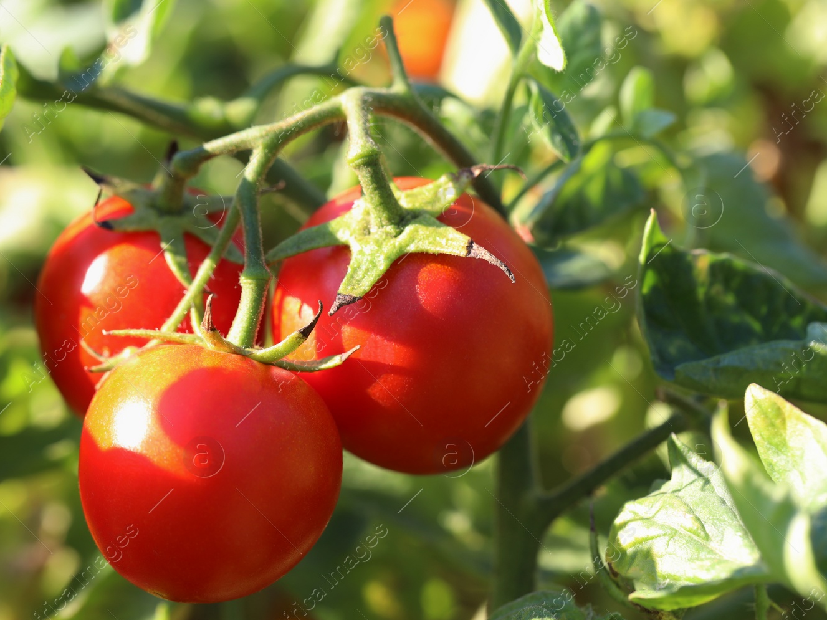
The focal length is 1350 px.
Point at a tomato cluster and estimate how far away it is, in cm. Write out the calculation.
Location: (267, 422)
Edge pixels: (83, 442), (550, 322)
Span in pixels = √((550 − 83)² + (442 − 322)²) = 482 px
True span ≈ 9.4 cm
Depth = focal length × true span ÷ span in pixels = 1350 × 9.4 ÷ 482 = 26.3 cm
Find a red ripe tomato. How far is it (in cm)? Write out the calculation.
Location: (424, 343)
Edge pixels: (273, 303), (544, 375)
Span in pixels = √((544 − 273)² + (375 − 303)²) = 280 px
True span ≈ 5.5 cm
Depth = focal length × true span ÷ span in pixels = 1350 × 5.5 ÷ 280 = 26.5 cm
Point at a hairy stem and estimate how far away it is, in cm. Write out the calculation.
Location: (253, 248)
Edge pixels: (246, 346), (262, 144)
Span in pixels = √((262 − 246)² + (346 − 144)²) = 203 px
True span ≈ 4.1 cm
Depth = focal length × true span ÷ span in pixels = 1350 × 4.1 ÷ 203 = 27.3 cm
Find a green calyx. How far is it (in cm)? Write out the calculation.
Location: (224, 345)
Edge pixels: (104, 333), (356, 351)
Span in pixels = √((356 − 104)² + (351 − 333)²) = 253 px
True span ≈ 4.9 cm
Depth = focal length × true span ÷ span in pixels = 1350 × 4.9 ÷ 253 = 26.1 cm
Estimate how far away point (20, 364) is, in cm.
39.2
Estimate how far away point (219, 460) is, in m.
0.250
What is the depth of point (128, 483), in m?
0.252
